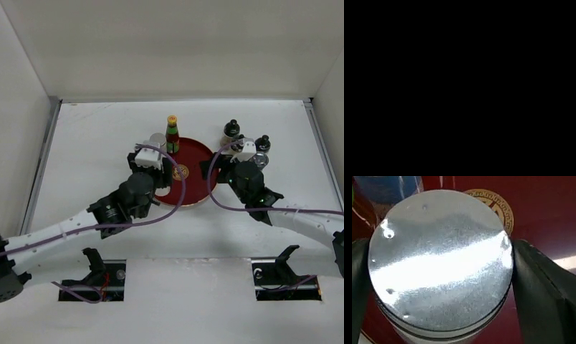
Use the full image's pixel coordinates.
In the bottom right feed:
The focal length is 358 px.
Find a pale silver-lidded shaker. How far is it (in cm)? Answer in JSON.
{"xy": [439, 259], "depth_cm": 13.5}
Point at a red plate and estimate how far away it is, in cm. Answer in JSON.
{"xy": [560, 186], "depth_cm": 37.3}
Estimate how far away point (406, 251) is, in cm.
13.6
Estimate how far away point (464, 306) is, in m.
0.129
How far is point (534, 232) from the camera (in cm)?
35.4
